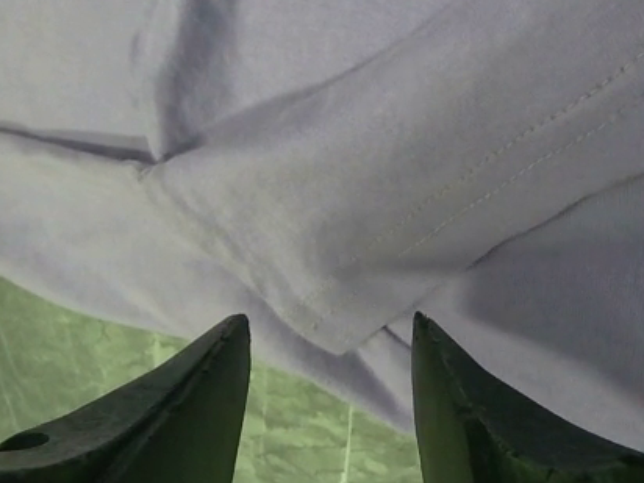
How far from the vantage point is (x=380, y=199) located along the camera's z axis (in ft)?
0.547

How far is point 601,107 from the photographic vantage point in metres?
0.122

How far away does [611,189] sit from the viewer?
128 mm

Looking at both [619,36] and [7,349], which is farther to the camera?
[7,349]

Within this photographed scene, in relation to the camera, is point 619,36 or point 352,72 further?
point 352,72

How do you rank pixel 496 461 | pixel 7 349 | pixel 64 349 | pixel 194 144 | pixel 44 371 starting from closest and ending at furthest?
pixel 496 461 < pixel 194 144 < pixel 64 349 < pixel 44 371 < pixel 7 349

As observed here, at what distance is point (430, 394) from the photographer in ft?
0.361

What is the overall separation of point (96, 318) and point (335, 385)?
0.481 feet

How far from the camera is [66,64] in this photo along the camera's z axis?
8.92 inches

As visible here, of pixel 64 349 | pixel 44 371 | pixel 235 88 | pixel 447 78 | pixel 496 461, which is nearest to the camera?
pixel 496 461

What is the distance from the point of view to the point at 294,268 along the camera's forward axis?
0.652 feet

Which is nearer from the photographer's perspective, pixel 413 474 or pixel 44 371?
pixel 413 474

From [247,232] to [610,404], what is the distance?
11.9 centimetres

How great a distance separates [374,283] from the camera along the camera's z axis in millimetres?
181

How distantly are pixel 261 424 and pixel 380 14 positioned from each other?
0.174 m

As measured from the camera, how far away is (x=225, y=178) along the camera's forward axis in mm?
199

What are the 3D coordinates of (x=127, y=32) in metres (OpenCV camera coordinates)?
(-0.062, -0.067, 0.199)

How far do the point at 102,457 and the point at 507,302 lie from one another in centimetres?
11.4

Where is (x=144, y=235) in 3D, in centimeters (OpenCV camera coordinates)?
(-6.9, -0.2, 24.2)

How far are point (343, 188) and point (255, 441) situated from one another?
0.140m

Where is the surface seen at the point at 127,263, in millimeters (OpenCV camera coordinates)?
(-81, 9, 260)

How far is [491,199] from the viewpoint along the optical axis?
14.6 centimetres
